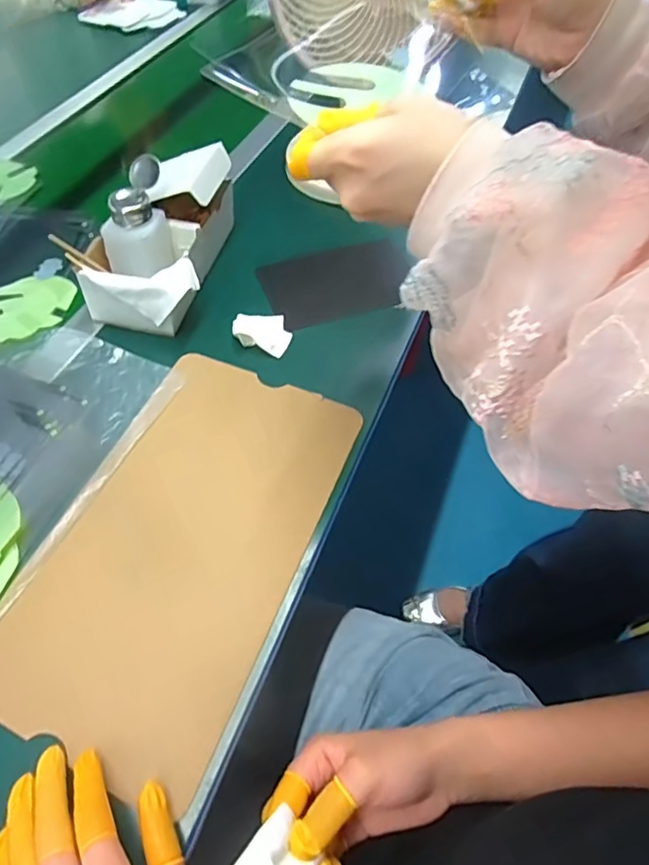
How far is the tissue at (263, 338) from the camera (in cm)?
53.9
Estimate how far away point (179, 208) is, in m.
0.497
